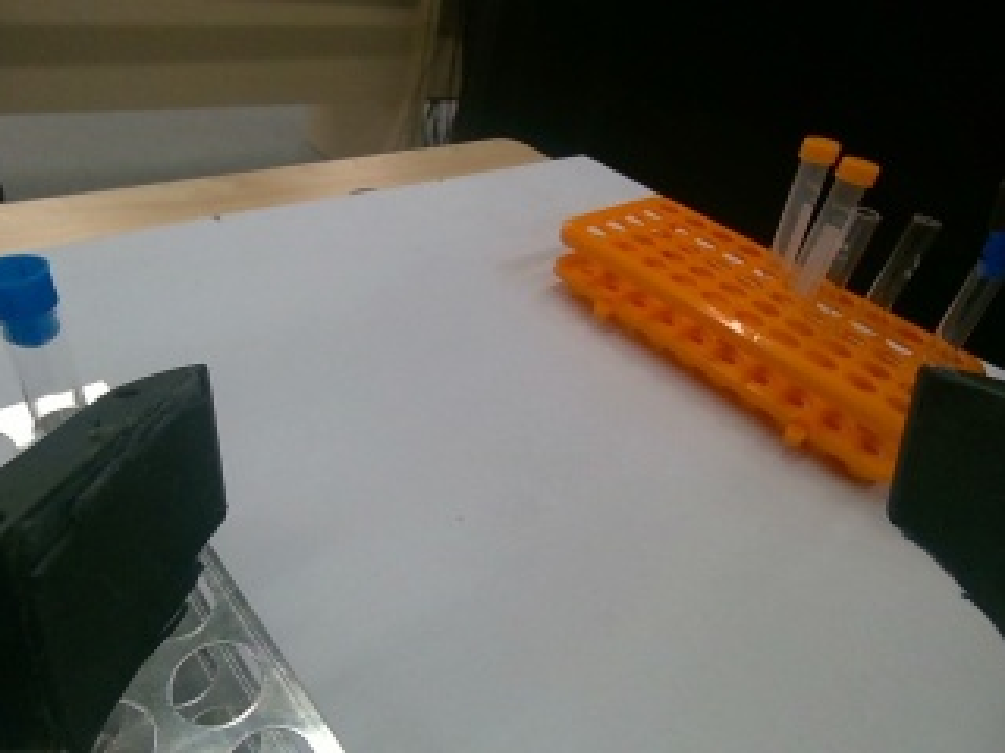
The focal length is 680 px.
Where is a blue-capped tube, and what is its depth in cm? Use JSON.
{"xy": [1003, 252], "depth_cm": 32.7}
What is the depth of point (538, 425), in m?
0.352
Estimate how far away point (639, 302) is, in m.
0.438
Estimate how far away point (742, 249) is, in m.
0.467
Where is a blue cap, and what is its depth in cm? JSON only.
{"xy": [14, 283], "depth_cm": 16.0}
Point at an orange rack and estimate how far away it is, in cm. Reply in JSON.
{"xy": [814, 359], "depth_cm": 37.0}
